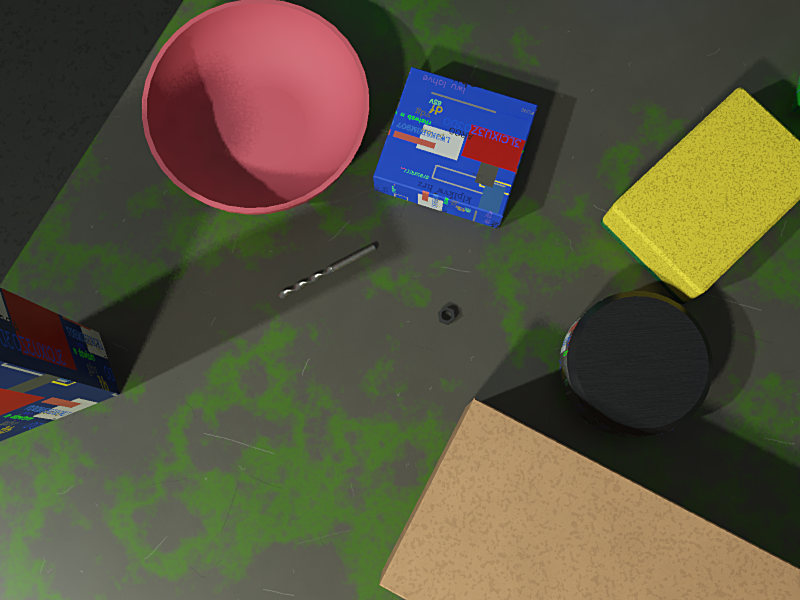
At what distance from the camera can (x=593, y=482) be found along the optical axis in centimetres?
47.3

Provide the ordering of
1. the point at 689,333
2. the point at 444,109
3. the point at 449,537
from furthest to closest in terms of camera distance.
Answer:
1. the point at 444,109
2. the point at 689,333
3. the point at 449,537

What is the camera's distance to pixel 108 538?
0.536m

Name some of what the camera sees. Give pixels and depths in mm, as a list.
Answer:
- sponge [709,197]: 537 mm

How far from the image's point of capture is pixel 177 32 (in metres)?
0.554

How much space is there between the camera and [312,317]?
561mm

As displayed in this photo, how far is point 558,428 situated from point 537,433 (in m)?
0.074

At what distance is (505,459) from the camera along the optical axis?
1.560 ft

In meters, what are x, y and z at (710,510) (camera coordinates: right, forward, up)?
(0.186, 0.538, -0.126)

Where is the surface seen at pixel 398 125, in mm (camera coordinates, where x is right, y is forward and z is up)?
(-1, 555, 108)

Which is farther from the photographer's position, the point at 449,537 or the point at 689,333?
the point at 689,333

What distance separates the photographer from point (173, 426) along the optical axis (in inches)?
21.60

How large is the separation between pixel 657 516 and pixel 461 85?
0.918 ft

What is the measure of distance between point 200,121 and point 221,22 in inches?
2.49

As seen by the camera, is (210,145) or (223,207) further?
(210,145)

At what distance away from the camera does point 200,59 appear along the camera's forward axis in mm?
574

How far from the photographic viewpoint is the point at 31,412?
1.656ft

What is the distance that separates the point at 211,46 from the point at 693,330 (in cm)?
34.6
